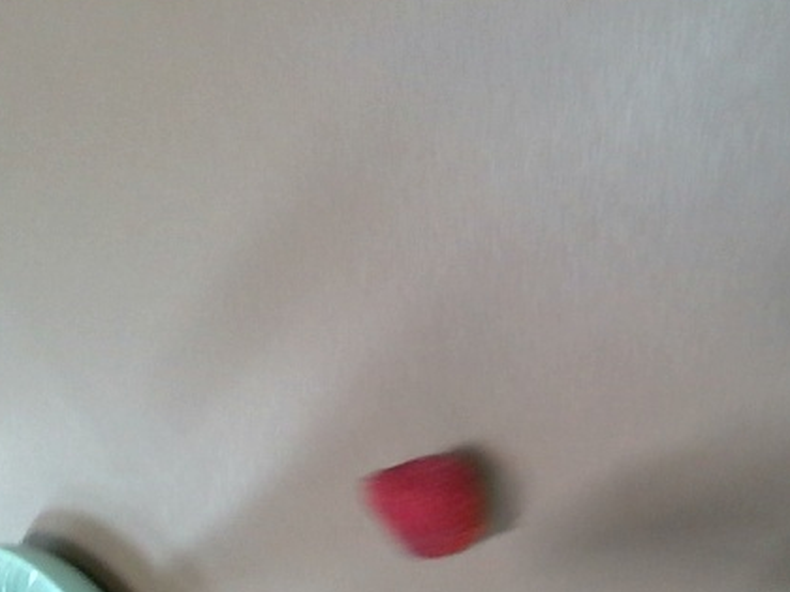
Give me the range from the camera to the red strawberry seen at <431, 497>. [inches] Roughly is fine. 9 inches.
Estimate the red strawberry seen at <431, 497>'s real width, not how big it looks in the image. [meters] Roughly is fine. 0.03 meters.
